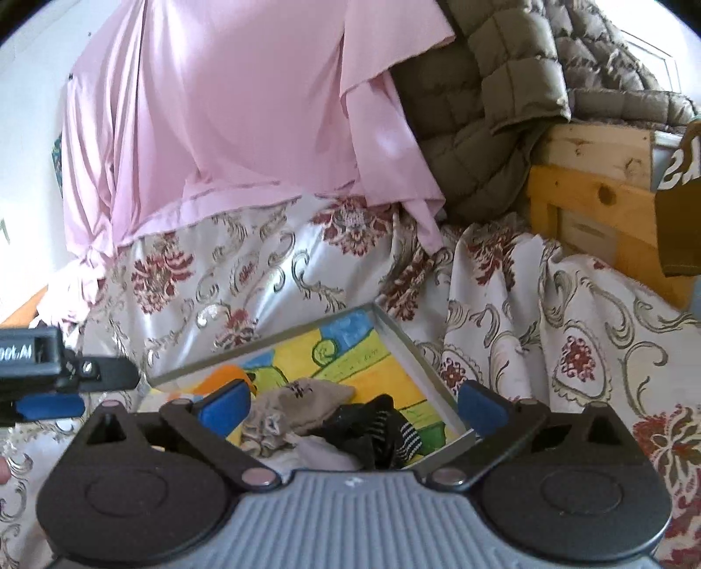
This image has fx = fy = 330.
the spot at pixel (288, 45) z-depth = 64.9 cm
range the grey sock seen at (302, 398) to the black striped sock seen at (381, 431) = 9.0 cm
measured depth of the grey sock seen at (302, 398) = 27.8 cm
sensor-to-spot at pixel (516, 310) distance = 32.4 cm
